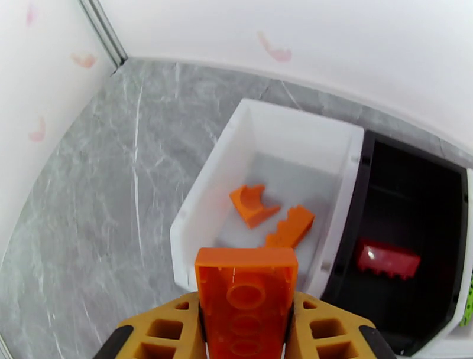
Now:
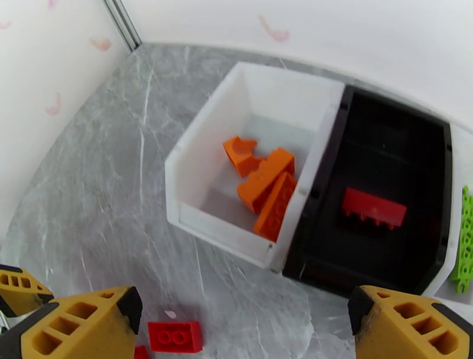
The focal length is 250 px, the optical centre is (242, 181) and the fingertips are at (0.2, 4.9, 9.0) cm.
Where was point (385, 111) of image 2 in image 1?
[405, 159]
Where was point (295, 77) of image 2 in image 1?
[309, 119]
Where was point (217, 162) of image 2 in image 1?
[222, 211]
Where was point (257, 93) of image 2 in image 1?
[264, 133]
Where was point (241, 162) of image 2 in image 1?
[251, 217]
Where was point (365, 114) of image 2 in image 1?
[383, 161]
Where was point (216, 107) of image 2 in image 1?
[222, 156]
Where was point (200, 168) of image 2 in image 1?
[207, 226]
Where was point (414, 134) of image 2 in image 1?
[430, 180]
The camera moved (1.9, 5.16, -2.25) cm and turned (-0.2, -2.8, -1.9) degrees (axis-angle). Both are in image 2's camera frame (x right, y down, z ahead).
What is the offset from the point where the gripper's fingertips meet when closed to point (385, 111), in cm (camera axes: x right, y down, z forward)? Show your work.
Match in image 1: (405, 159)
Lens distortion: too large to triangulate
Estimated depth ≈ 20.2 cm
Right of the camera ≈ 13.9 cm
Down from the camera ≈ -6.7 cm
Offset = (right, down, depth) − fingertips = (13.9, -6.7, 20.2) − (0.2, 4.9, 9.0) = (13.7, -11.6, 11.2) cm
Is that point where the fingertips would close? no
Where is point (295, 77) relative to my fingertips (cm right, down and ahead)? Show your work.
Match in image 1: (309, 119)
Lens distortion: too large to triangulate
Estimated depth ≈ 23.0 cm
Right of the camera ≈ 5.4 cm
Down from the camera ≈ -10.5 cm
Offset = (right, down, depth) − fingertips = (5.4, -10.5, 23.0) − (0.2, 4.9, 9.0) = (5.2, -15.4, 14.0) cm
Is that point where the fingertips would close? no
